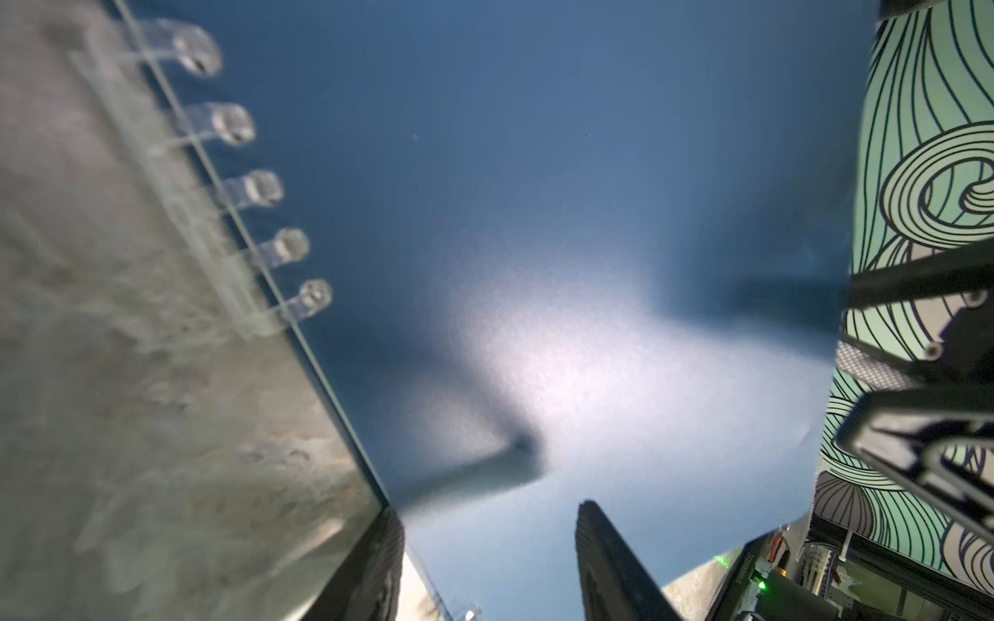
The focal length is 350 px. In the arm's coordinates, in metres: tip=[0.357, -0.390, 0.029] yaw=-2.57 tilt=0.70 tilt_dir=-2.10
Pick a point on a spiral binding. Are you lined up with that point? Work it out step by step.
Spiral binding: pixel (136, 44)
Spot straight below the gripper: (462, 484)
Offset right in the image ≈ -0.059 m
Offset up in the image ≈ 0.096 m
Image right, in the arm's axes = (cos(yaw), sin(yaw)) = (cos(-2.57), sin(-2.57)) = (-0.841, -0.541)
Image up, in the arm's axes = (-sin(yaw), cos(yaw)) = (0.541, -0.841)
Move = offset right · image right + offset up · image up = -0.059 · (-0.841, -0.541) + 0.096 · (0.541, -0.841) = (0.102, -0.049) m
New position = tip + move = (0.357, -0.390) + (0.102, -0.049) = (0.459, -0.439) m
Distance to move = √(0.102² + (-0.049)²) = 0.113 m
Lined up (within 0.02 m)? 0.113 ≥ 0.02, so no
